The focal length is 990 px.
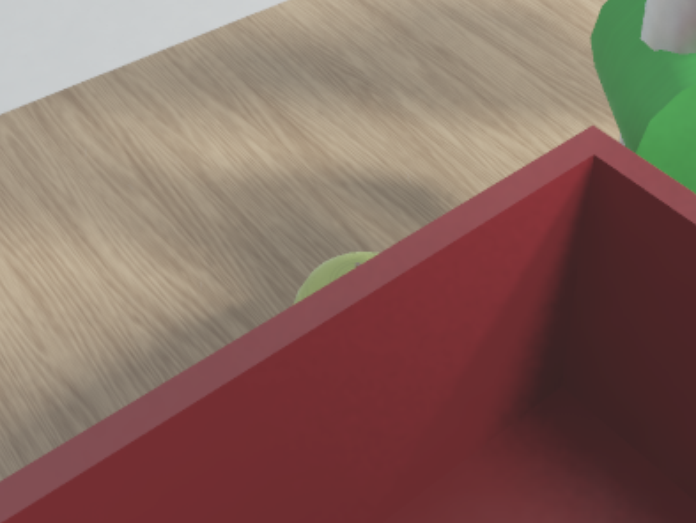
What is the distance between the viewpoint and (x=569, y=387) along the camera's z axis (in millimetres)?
529

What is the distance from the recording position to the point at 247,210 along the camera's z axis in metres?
0.65

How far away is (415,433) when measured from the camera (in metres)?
0.46

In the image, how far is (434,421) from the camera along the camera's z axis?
462 mm

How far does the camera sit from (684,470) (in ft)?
1.55

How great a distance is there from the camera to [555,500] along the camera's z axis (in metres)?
0.49

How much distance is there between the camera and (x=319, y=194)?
2.164 feet

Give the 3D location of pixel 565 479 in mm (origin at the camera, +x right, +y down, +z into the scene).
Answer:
(111, 112, 495)

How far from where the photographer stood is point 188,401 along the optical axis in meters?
0.34

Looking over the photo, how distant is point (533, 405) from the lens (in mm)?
525
